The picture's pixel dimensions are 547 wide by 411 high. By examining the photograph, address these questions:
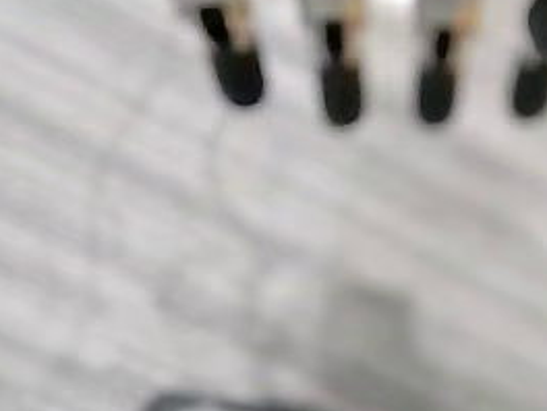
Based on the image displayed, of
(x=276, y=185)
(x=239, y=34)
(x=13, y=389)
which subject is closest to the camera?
(x=239, y=34)

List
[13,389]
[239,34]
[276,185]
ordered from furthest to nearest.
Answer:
1. [276,185]
2. [13,389]
3. [239,34]

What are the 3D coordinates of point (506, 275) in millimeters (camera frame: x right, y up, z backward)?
(234, -69, -596)

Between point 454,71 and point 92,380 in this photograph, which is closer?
point 454,71

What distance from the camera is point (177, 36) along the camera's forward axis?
62.2 cm

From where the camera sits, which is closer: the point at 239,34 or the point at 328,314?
the point at 239,34

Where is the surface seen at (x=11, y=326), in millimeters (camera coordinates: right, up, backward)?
(-210, -100, -540)

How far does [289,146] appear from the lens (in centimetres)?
61.2

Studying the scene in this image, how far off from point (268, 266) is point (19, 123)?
0.802ft

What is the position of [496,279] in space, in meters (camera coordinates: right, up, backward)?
(0.222, -0.073, -0.595)

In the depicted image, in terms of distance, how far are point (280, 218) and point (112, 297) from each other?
0.531ft

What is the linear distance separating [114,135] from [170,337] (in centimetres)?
18.6

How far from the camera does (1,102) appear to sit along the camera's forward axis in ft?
1.907

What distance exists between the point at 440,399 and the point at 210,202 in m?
0.281

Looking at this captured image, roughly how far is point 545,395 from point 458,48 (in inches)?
20.57

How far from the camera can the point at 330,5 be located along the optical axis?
136 mm

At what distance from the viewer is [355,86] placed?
0.605 feet

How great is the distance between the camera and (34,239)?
556mm

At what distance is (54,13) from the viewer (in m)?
0.610

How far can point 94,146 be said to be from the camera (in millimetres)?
583

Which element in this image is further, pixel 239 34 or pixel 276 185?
pixel 276 185

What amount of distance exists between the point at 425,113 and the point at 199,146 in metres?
0.432

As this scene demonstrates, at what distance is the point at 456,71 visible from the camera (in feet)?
0.515
